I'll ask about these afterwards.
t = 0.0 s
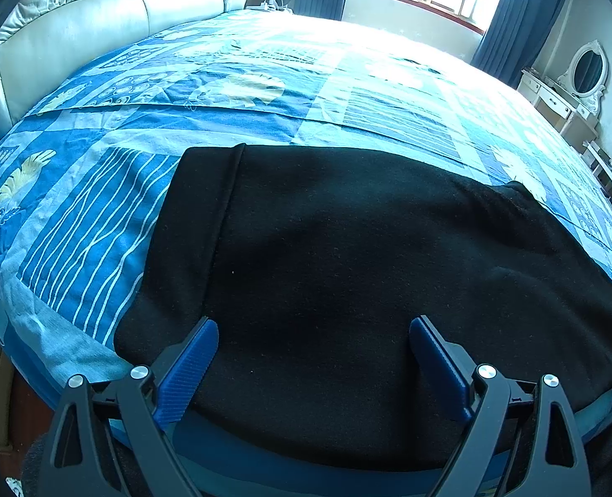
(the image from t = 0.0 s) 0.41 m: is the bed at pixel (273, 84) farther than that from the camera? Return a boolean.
False
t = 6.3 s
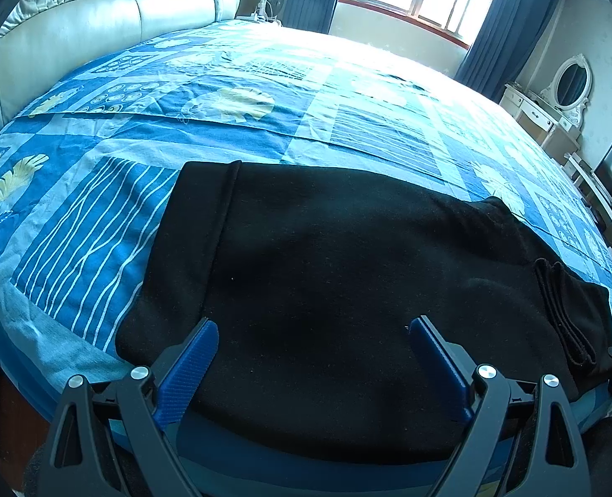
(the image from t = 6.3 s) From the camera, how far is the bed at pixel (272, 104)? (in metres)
0.319 m.
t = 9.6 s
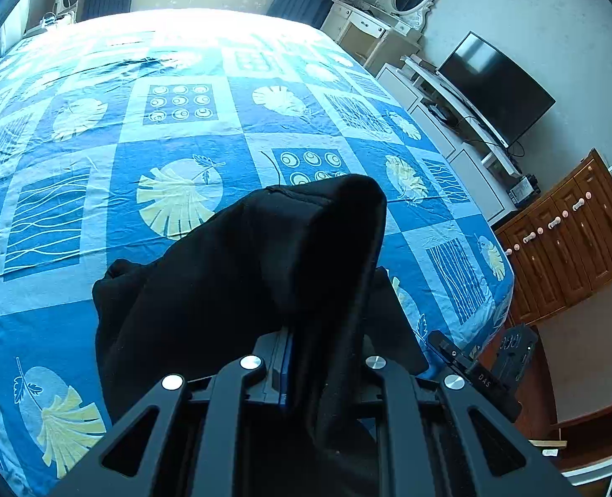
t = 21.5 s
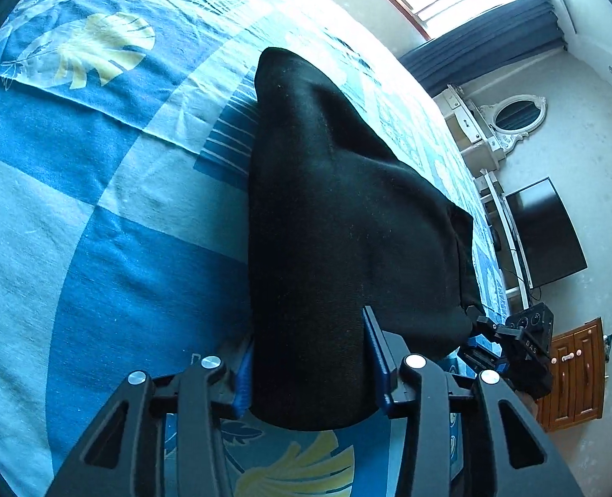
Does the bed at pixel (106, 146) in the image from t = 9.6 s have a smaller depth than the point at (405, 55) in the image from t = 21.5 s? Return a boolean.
True
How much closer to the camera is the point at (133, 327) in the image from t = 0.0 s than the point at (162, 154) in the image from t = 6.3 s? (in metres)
0.108 m.
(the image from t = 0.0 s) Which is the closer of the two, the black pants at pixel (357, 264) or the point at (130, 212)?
The black pants at pixel (357, 264).
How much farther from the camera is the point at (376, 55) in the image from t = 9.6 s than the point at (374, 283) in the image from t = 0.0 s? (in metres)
1.653 m.
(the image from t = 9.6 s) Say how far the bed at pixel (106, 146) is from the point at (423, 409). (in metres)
0.476 m.
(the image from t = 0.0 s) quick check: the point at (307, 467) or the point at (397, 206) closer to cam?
The point at (307, 467).
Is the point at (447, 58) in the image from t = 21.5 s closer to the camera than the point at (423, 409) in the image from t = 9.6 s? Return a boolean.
False
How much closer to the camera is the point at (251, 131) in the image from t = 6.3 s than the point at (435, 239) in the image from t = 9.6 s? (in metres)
0.221 m.
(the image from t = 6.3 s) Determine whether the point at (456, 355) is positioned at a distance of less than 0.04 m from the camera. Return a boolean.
False
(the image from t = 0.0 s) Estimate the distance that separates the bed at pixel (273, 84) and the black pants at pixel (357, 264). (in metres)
0.308 m.
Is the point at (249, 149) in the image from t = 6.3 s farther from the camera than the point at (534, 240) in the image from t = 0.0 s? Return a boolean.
True
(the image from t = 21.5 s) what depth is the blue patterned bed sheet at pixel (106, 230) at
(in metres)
0.095 m.
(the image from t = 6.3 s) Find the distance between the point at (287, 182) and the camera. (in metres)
0.173 m.
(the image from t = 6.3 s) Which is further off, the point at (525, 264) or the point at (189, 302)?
The point at (525, 264).
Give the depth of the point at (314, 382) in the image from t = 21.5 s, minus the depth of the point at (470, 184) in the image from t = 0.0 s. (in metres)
-0.076 m.
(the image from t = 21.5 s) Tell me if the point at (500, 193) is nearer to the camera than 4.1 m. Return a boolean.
True
